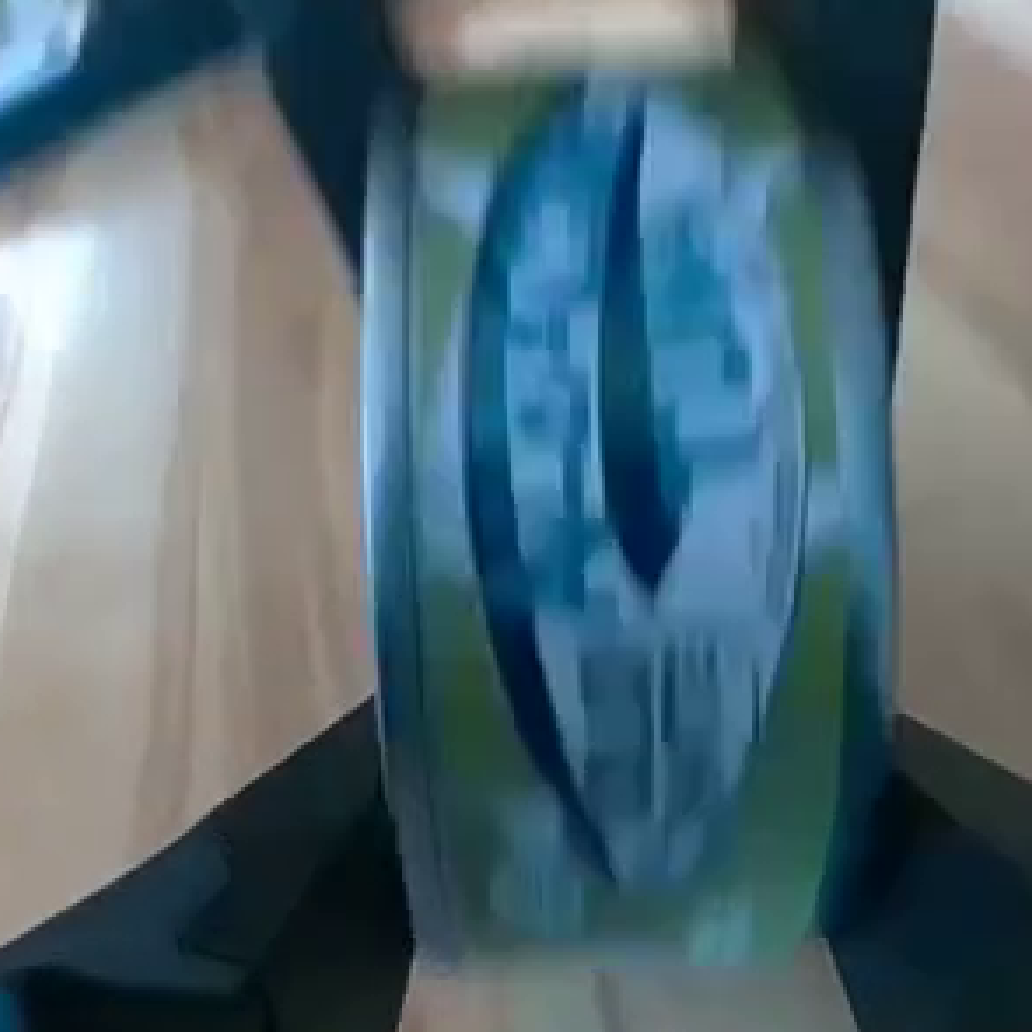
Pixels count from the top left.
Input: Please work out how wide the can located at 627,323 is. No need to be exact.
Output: 3 cm.
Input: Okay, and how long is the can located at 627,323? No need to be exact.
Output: 6 cm.
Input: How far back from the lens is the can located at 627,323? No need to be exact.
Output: 7 cm.
